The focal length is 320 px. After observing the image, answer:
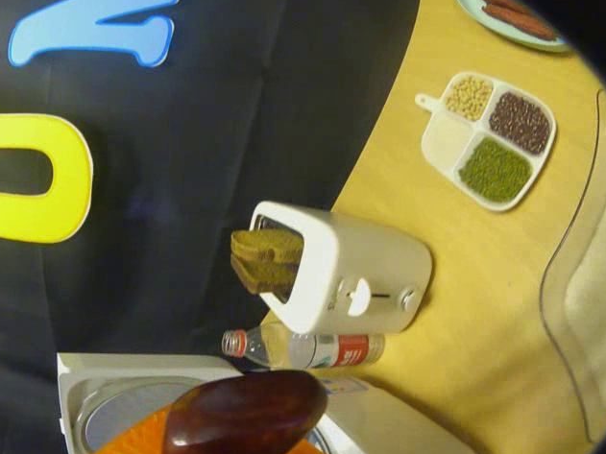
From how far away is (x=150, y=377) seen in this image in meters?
0.255

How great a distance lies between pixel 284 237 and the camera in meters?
0.355

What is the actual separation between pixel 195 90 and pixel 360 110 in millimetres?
297

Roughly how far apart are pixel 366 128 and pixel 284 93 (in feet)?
0.564

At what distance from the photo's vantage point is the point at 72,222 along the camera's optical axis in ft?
1.561

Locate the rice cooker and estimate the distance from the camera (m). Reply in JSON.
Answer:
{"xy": [401, 448], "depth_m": 0.192}

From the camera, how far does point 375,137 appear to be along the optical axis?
0.493 meters

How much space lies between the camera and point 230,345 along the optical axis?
1.006ft

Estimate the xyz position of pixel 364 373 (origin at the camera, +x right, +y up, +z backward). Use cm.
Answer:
(10.6, -23.5, -41.2)

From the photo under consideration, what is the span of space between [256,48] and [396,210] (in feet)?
1.190

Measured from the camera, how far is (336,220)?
1.097 ft

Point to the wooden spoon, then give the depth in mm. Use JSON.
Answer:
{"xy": [239, 439], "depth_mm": 46}

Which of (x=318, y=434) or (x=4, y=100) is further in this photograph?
(x=4, y=100)

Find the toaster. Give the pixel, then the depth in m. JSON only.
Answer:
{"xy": [353, 271], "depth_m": 0.291}

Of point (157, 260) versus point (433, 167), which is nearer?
point (433, 167)

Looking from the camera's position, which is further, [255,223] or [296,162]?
[296,162]

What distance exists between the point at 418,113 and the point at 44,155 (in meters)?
0.625

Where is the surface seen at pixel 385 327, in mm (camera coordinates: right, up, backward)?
(106, -130, -352)

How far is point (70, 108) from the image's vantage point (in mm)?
386

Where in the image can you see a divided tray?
(489, 139)

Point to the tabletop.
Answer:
(478, 304)

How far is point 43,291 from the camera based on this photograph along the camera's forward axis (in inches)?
20.84
